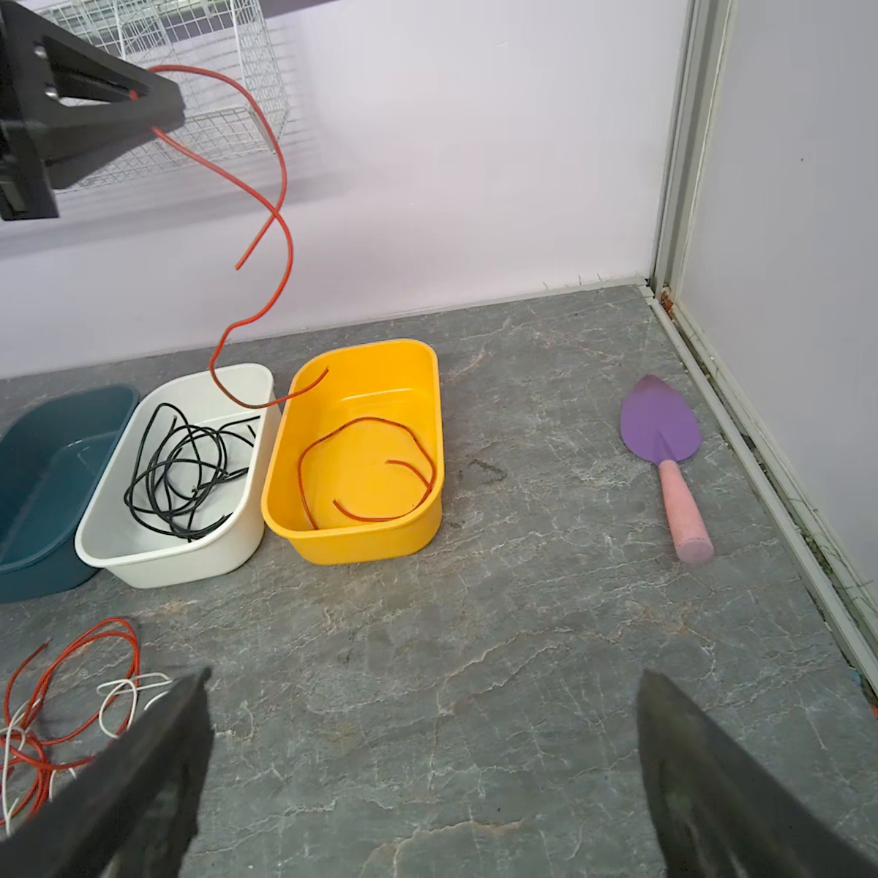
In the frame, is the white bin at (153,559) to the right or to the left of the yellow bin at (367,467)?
Left.
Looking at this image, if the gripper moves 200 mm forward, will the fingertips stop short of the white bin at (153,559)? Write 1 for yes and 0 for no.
1
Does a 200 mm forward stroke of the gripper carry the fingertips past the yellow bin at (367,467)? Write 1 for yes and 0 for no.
0
